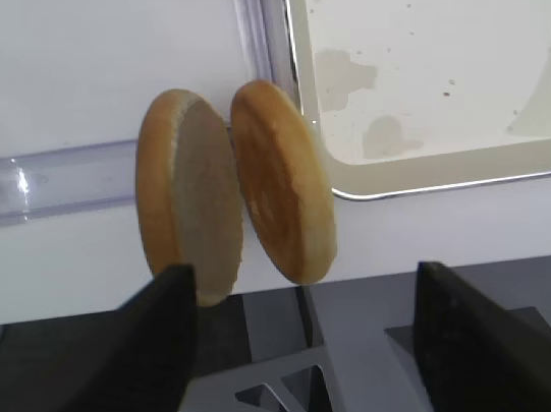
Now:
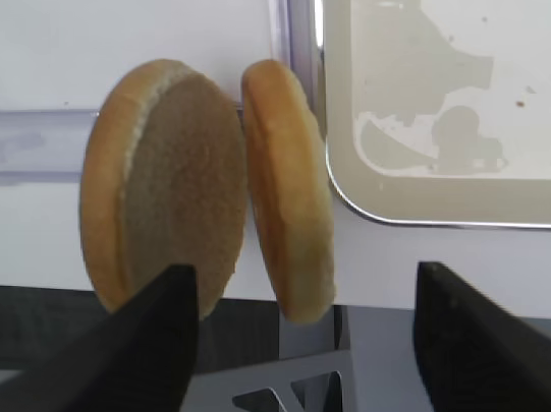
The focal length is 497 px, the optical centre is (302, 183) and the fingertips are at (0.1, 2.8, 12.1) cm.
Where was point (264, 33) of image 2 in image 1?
[238, 63]
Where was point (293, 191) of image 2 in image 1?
[302, 169]
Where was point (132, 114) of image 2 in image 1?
[168, 130]
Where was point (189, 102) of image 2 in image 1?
[199, 121]
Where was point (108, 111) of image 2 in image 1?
[147, 131]
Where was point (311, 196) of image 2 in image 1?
[316, 173]
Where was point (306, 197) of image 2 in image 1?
[312, 174]
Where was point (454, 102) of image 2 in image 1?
[394, 100]
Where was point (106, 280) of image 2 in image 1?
[164, 259]
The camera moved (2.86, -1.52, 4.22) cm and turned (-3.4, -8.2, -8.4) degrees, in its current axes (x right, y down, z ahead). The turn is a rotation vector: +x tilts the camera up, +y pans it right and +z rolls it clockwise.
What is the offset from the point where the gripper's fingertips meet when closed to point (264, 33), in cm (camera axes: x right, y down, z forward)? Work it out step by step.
Match in image 1: (238, 63)
Lens distortion: small
Without the rotation = (238, 63) rotated by (3.4, 8.2, 8.4) degrees = (329, 29)
Parallax in x = 329 - 264 = 65 px
Pixels from centre = 329 - 302 = 27 px
Depth = (focal length × move right - pixels from centre × move ahead) / parallax = (497 × 2.86 - 27 × 4.22) / 65 = (1421.42 - 113.94) / 65 = 1307.48 / 65 = 20.1 cm
Right of the camera = (x - centre x) × depth / focal length = (264 - 302) × 20.1 / 497 = -1.5 cm
Down from the camera = (y - centre y) × depth / focal length = (33 - 183) × 20.1 / 497 = -6.1 cm
Offset = (right, down, depth) - fingertips = (-1.5, -6.1, 20.1) - (0.1, 2.8, 12.1) = (-1.6, -8.9, 8.0) cm
Is that point where the fingertips would close? no
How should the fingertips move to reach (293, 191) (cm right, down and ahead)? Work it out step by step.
Match in image 1: (302, 169)
Lens distortion: small
Without the rotation = (302, 169) rotated by (3.4, 8.2, 8.4) degrees = (378, 145)
Parallax in x = 378 - 293 = 85 px
Pixels from centre = 378 - 302 = 76 px
Depth = (focal length × move right - pixels from centre × move ahead) / parallax = (497 × 2.86 - 76 × 4.22) / 85 = (1421.42 - 320.72) / 85 = 1100.7 / 85 = 12.9 cm
Right of the camera = (x - centre x) × depth / focal length = (293 - 302) × 12.9 / 497 = -0.2 cm
Down from the camera = (y - centre y) × depth / focal length = (191 - 183) × 12.9 / 497 = 0.2 cm
Offset = (right, down, depth) - fingertips = (-0.2, 0.2, 12.9) - (0.1, 2.8, 12.1) = (-0.3, -2.6, 0.8) cm
Is that point where the fingertips would close? no
